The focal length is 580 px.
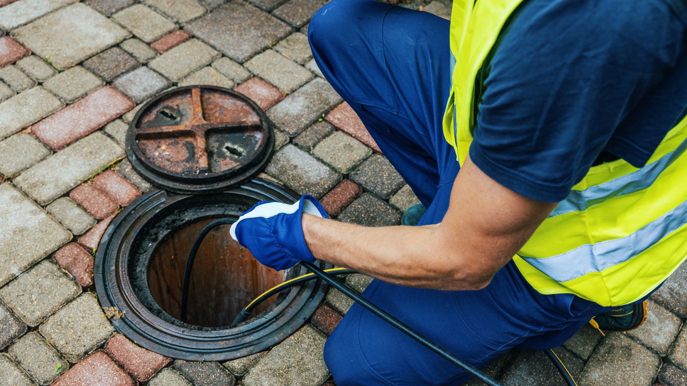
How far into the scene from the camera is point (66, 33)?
3.39m

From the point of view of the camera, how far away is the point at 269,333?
7.69ft

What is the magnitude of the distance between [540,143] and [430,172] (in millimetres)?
1204

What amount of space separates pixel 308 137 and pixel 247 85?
1.67 feet

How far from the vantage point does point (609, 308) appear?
2031mm

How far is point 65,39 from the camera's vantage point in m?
3.35

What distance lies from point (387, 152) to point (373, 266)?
906mm

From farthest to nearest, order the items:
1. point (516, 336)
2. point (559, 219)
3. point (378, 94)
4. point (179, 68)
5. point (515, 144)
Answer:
1. point (179, 68)
2. point (378, 94)
3. point (516, 336)
4. point (559, 219)
5. point (515, 144)

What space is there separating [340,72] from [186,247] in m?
1.17

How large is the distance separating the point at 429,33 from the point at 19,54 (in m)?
2.37

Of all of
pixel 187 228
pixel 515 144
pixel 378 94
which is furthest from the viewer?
pixel 187 228

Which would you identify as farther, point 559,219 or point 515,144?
point 559,219

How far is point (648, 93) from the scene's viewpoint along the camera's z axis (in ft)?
3.97

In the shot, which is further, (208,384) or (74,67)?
(74,67)

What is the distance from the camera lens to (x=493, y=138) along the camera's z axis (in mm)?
1255

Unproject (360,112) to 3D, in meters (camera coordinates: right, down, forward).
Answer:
(0.07, -0.34, 2.46)

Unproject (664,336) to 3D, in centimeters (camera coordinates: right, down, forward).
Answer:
(135, 61, 246)

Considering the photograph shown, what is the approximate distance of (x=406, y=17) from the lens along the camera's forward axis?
7.61 ft

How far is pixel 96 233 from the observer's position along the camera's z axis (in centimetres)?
257

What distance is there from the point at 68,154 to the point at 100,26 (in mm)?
1013

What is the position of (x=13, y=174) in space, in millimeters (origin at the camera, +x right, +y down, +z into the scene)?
(-1548, -86, 2736)

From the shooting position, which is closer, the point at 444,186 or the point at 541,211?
the point at 541,211

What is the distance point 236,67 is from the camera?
3.33m
